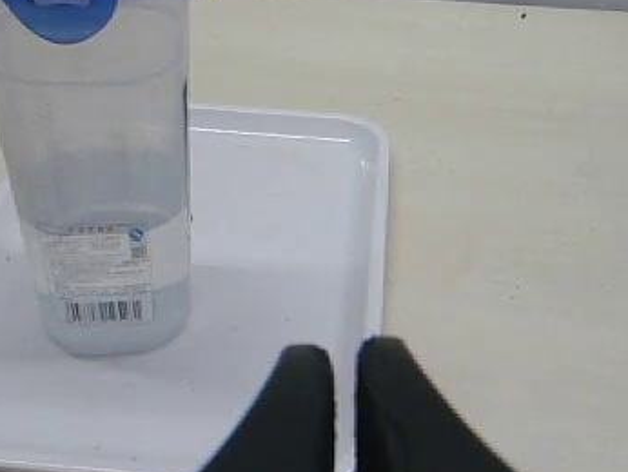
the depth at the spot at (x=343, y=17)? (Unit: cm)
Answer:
68.9 cm.
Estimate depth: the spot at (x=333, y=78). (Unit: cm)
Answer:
60.4 cm.
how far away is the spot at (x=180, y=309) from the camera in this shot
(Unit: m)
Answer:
0.394 m.
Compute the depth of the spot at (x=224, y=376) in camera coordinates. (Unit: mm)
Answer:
382 mm.
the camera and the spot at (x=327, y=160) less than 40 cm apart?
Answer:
No.
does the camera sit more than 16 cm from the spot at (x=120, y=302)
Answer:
Yes.
